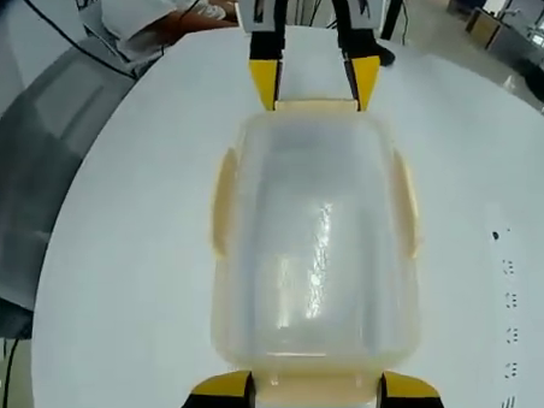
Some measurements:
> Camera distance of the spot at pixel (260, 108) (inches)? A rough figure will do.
About 13 in from the camera.
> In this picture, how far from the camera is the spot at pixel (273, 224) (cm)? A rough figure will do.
Maybe 20 cm.
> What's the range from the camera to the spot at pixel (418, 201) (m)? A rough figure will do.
Estimated at 0.24 m.
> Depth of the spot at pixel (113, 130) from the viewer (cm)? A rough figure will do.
Depth: 34 cm.
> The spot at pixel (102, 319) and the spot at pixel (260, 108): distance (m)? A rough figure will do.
Estimated: 0.31 m.
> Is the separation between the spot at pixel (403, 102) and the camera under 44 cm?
Yep
